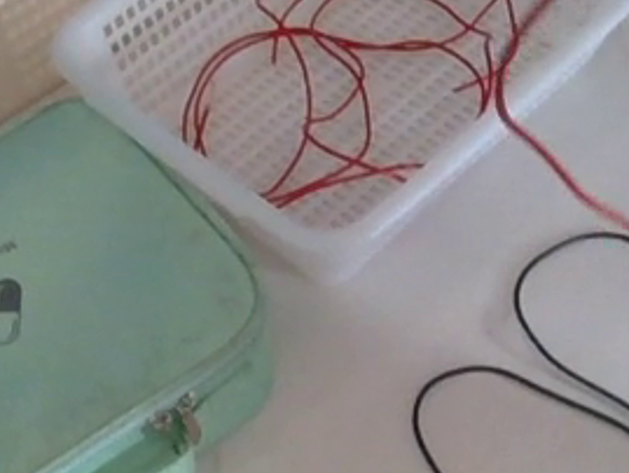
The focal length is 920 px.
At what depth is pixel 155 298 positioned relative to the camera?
19.14 inches

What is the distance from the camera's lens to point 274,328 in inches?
22.62

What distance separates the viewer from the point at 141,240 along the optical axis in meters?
0.508

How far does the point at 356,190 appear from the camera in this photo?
0.627 m

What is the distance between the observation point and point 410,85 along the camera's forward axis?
26.91 inches

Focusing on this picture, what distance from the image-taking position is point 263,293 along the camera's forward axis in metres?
0.485

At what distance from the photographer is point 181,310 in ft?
1.577

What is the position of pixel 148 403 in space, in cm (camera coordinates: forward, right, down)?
(44.9, -8.3, 8.4)

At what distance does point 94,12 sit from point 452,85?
0.841 ft

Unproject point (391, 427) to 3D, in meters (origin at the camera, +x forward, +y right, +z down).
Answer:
(0.534, 0.043, 0.110)

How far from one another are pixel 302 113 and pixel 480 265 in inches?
6.72

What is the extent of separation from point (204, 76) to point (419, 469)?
0.328 m

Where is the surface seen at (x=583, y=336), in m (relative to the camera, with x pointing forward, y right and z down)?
(0.568, 0.156, 0.060)

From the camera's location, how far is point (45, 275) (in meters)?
0.498

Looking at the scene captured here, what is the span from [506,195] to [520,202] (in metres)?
0.010

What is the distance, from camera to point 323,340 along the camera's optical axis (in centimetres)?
56.9
